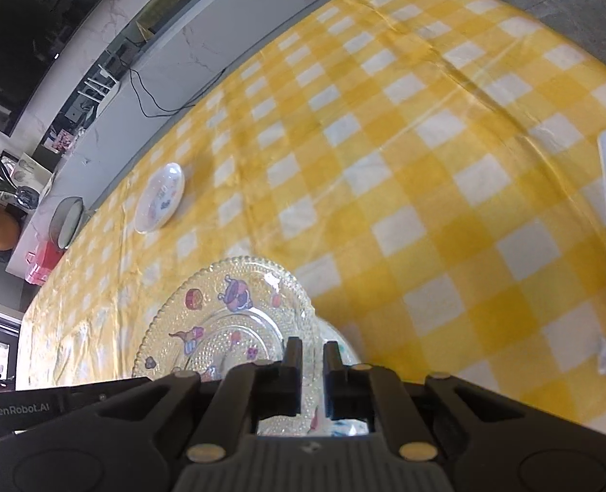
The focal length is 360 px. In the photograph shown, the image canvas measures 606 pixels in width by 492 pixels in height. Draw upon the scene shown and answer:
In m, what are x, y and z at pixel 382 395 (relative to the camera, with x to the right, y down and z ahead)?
(0.018, 0.034, 0.077)

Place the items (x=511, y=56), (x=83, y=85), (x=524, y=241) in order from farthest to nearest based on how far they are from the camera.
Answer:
(x=83, y=85)
(x=511, y=56)
(x=524, y=241)

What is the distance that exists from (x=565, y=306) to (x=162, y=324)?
0.752ft

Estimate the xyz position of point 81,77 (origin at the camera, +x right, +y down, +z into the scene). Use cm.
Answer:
(-120.3, -93.0, 153.9)

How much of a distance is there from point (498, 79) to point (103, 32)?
1915 millimetres

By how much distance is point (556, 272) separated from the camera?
161mm

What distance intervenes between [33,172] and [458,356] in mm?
2483

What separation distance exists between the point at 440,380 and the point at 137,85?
5.905ft

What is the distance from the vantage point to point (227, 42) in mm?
1441

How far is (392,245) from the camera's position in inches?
9.01

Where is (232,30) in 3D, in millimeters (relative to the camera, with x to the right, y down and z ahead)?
(-320, -972, 1397)

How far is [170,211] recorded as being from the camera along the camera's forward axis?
39.9cm

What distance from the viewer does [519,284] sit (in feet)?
0.562

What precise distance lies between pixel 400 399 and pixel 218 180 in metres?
0.340

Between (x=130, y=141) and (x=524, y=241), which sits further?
(x=130, y=141)

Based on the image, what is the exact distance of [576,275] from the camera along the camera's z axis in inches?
6.01

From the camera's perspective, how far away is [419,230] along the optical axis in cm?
22.2

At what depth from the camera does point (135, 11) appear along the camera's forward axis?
138.0 centimetres

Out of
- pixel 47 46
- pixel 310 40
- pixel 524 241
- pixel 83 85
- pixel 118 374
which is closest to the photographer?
pixel 524 241

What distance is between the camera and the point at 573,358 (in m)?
0.138

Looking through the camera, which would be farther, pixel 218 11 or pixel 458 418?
pixel 218 11

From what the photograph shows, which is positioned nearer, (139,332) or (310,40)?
(139,332)

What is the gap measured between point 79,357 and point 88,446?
0.502m
